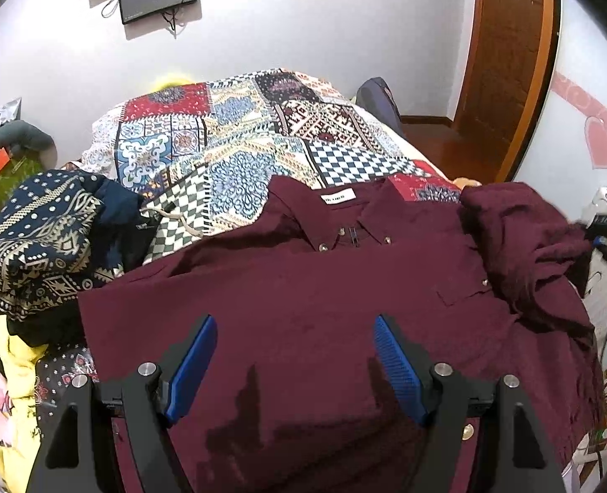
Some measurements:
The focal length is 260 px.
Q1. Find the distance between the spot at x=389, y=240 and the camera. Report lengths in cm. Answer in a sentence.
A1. From where the picture was taken, the spot at x=389, y=240 is about 30.2 cm away.

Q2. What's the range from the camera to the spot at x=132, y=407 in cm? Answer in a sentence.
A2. In camera coordinates, the spot at x=132, y=407 has a depth of 5.0 cm.

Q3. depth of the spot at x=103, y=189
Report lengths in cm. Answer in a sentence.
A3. The depth of the spot at x=103, y=189 is 23.9 cm.

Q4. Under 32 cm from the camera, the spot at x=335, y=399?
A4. Yes

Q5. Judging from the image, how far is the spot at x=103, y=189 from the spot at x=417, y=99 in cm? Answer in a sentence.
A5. The distance from the spot at x=103, y=189 to the spot at x=417, y=99 is 204.1 cm.

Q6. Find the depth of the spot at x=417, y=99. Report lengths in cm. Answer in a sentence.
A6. The spot at x=417, y=99 lies at roughly 158.3 cm from the camera.

